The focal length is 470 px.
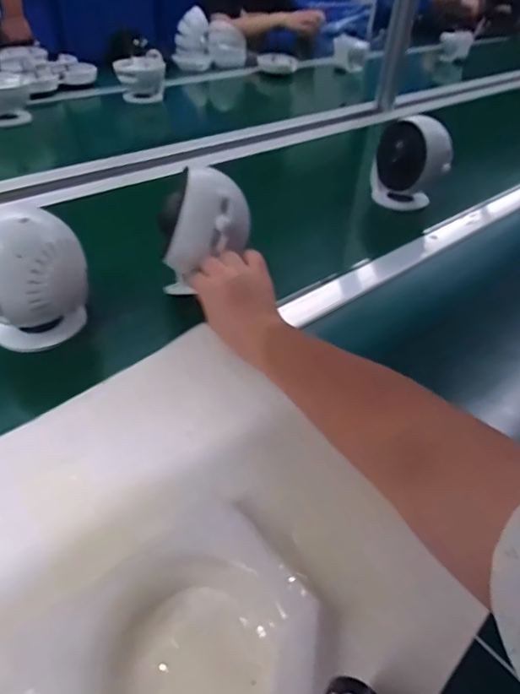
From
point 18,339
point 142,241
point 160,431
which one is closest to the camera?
point 160,431

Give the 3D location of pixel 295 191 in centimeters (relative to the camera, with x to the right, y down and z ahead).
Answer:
(8.5, -37.0, 112.1)

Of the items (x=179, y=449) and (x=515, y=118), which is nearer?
(x=179, y=449)

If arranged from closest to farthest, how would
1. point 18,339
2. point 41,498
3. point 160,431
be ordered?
point 41,498
point 160,431
point 18,339

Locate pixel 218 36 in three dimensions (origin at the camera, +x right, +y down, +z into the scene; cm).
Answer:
(-12.3, -91.6, 139.4)

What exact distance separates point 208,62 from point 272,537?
4.738 feet

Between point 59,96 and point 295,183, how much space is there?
58.1 centimetres

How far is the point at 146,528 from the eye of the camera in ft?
1.149

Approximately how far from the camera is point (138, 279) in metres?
0.799

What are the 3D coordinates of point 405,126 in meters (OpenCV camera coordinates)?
(0.224, -0.340, 0.727)

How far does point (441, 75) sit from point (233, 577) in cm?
184.0

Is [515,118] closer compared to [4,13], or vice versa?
[515,118]

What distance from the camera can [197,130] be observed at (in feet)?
5.299

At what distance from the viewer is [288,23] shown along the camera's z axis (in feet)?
4.868

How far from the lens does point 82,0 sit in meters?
1.923

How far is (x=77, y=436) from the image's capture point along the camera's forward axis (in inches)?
15.96

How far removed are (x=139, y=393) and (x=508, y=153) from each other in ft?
4.141

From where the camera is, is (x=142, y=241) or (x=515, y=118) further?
(x=515, y=118)

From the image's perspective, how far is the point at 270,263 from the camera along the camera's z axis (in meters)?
1.311

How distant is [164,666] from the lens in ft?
0.922

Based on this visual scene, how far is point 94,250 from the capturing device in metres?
0.776

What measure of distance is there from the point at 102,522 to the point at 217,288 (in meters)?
0.228

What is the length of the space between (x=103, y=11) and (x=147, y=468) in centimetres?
230.0
